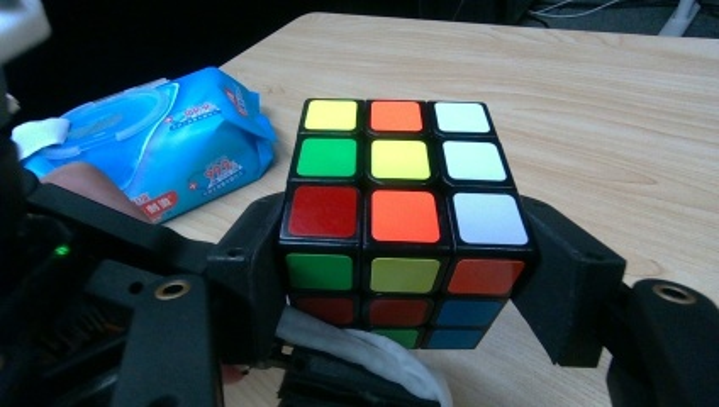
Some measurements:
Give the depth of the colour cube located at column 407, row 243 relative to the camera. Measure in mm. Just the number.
69
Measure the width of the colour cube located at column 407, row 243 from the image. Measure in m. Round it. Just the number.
0.05
